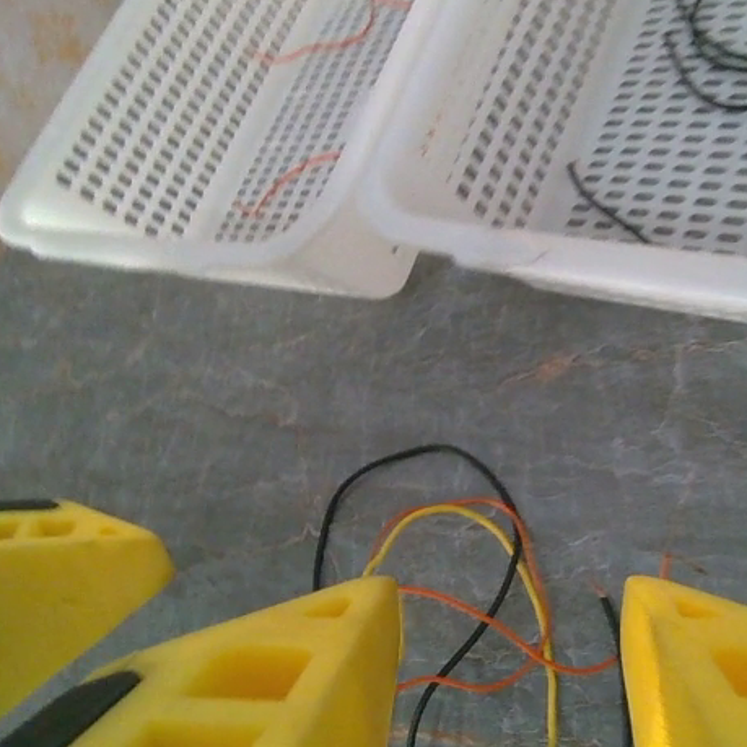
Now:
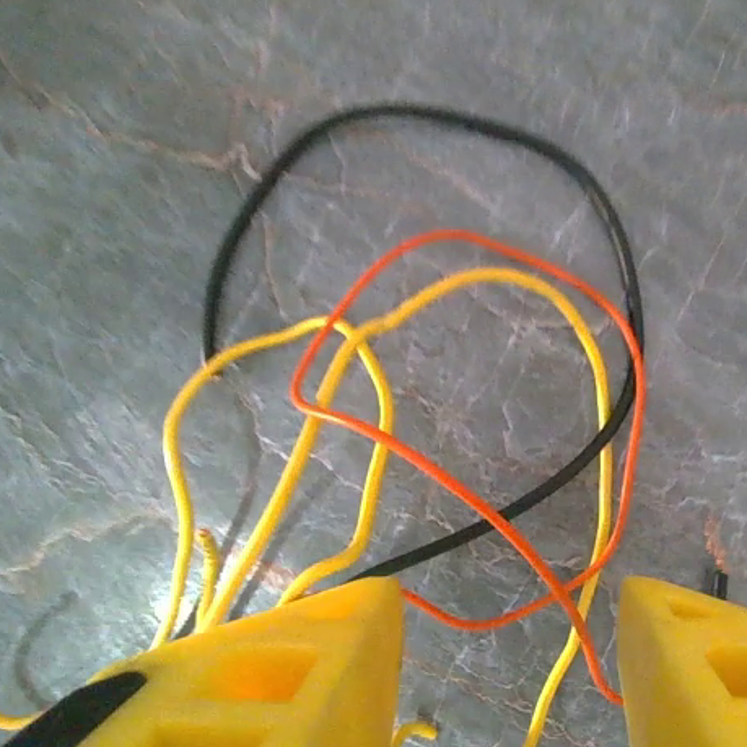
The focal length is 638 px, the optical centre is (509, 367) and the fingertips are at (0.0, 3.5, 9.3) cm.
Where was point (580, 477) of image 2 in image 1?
[517, 590]
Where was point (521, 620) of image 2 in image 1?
[524, 685]
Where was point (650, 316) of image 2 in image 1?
[512, 493]
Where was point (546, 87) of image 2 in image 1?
[422, 422]
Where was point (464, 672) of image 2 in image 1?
[510, 735]
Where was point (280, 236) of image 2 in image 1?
[338, 555]
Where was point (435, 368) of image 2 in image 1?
[429, 576]
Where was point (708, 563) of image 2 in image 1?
[602, 598]
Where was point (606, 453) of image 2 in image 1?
[522, 570]
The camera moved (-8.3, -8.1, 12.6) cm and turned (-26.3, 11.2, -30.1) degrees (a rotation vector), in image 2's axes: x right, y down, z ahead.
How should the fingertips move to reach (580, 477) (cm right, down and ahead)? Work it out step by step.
Same point in image 1: (517, 590)
Lens distortion: small
With the camera's turn undone = (517, 590) rotated by (26.3, -11.2, 30.1) degrees = (361, 244)
Parallax in y = 244 - 477 = -233 px
Pixels from centre = 244 - 367 = -123 px
Depth = (focal length × move down - pixels from centre × move ahead) / parallax = (638 × (-8.1) - (-123) × 12.6) / (-233) = (-5167.8 - (-1549.8)) / (-233) = -3618 / (-233) = 15.5 cm
Right of the camera = (x - centre x) × depth / focal length = (580 - 509) × 15.5 / 638 = 1.7 cm
Down from the camera = (y - centre y) × depth / focal length = (477 - 367) × 15.5 / 638 = 2.7 cm
Offset = (right, down, depth) - fingertips = (1.7, 2.7, 15.5) - (0.0, 3.5, 9.3) = (1.7, -0.8, 6.2) cm
If I closed now, would that point be between the fingertips? no
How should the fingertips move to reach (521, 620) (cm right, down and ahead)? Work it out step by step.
Same point in image 1: (524, 685)
Lens distortion: small
With the camera's turn undone = (524, 685) rotated by (26.3, -11.2, 30.1) degrees = (328, 322)
Parallax in y = 322 - 620 = -298 px
Pixels from centre = 322 - 367 = -45 px
Depth = (focal length × move down - pixels from centre × move ahead) / parallax = (638 × (-8.1) - (-45) × 12.6) / (-298) = (-5167.8 - (-567)) / (-298) = -4600.8 / (-298) = 15.4 cm
Right of the camera = (x - centre x) × depth / focal length = (521 - 509) × 15.4 / 638 = 0.3 cm
Down from the camera = (y - centre y) × depth / focal length = (620 - 367) × 15.4 / 638 = 6.1 cm
Offset = (right, down, depth) - fingertips = (0.3, 6.1, 15.4) - (0.0, 3.5, 9.3) = (0.3, 2.6, 6.1) cm
If I closed now, would that point be between the fingertips? no
